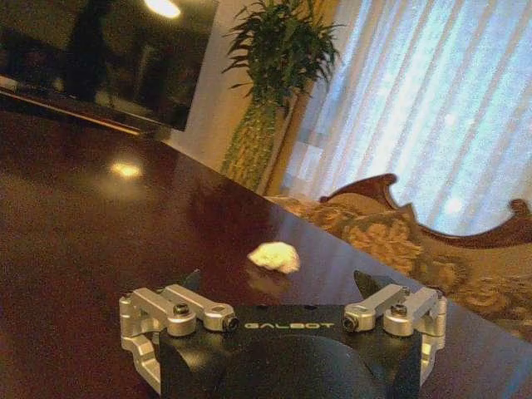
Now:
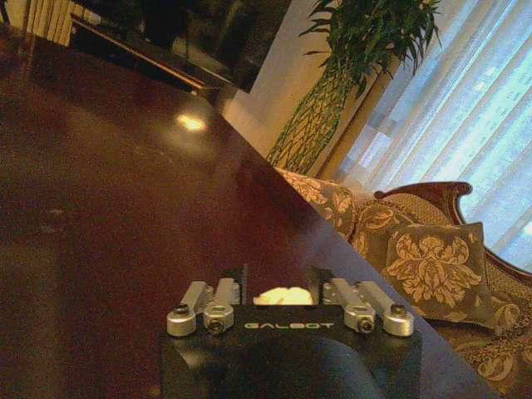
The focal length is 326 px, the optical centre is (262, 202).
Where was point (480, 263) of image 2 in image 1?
[418, 236]
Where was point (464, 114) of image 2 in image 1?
[376, 117]
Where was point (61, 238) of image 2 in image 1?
[140, 246]
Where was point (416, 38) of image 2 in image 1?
[323, 61]
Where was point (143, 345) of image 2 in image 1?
[226, 291]
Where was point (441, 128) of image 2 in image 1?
[361, 132]
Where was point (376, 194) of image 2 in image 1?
[321, 199]
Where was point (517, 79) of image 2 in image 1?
[410, 80]
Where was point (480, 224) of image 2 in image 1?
[410, 204]
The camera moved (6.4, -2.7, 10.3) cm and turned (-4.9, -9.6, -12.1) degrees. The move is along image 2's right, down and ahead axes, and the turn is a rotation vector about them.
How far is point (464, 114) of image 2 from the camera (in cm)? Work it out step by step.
Same point in image 1: (376, 117)
Lens distortion: small
With the camera's turn undone = (376, 117) rotated by (4.9, 9.6, 12.1) degrees = (466, 113)
Shift in x = 466 − 464 = 2 px, too small to triangulate
Estimated depth ≈ 201.3 cm
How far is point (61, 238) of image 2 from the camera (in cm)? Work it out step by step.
Same point in image 1: (140, 246)
Lens distortion: small
With the camera's turn undone = (140, 246) rotated by (4.9, 9.6, 12.1) degrees = (196, 197)
Shift in x = 196 − 61 = 135 px
Pixels from centre = 196 − 262 = -66 px
Depth = (focal length × move right − pixels from centre × move ahead) / shift = (326 × 6.4 − (-66) × 10.3) / 135 = (2086.4 − (-679.8)) / 135 = 2766.2 / 135 = 20.5 cm
